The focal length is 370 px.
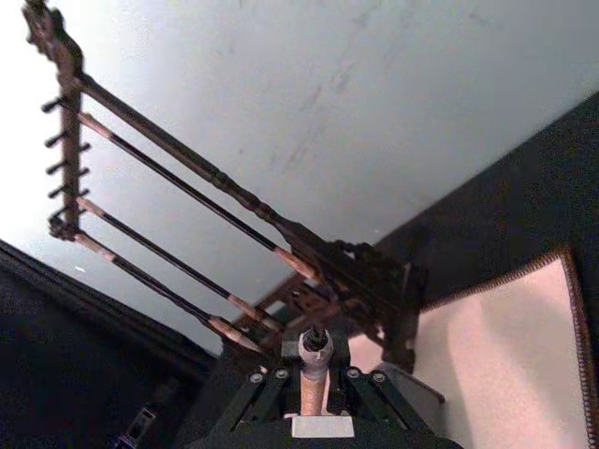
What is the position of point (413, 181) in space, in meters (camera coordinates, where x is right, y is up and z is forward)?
(0.132, 0.049, 0.419)

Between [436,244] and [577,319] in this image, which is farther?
[436,244]

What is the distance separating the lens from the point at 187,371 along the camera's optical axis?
42.59 inches

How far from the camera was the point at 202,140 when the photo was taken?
0.491 m

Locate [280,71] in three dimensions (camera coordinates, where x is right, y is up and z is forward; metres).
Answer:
(-0.018, 0.159, 0.380)

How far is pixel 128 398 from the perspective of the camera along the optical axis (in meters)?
0.997

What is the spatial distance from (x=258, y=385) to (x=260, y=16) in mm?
333

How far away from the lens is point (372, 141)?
401mm

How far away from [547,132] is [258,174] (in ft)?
1.069

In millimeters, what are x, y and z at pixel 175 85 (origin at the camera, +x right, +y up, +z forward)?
(-146, 167, 440)

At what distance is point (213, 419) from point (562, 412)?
25.07 inches

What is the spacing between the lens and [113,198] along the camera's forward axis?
67.8cm

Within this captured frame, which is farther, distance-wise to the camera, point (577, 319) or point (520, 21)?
point (520, 21)

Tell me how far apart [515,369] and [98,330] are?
1.115 m

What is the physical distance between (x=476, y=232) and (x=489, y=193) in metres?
0.044

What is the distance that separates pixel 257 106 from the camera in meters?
0.421

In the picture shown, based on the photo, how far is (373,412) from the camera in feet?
0.403

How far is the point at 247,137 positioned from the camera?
1.509 ft

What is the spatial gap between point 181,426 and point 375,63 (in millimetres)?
944

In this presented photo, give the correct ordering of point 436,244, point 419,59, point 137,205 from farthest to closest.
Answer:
point 137,205 → point 436,244 → point 419,59

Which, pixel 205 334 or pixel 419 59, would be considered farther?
pixel 205 334

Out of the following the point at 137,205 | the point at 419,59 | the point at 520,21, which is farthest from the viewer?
the point at 137,205

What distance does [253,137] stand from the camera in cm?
45.6
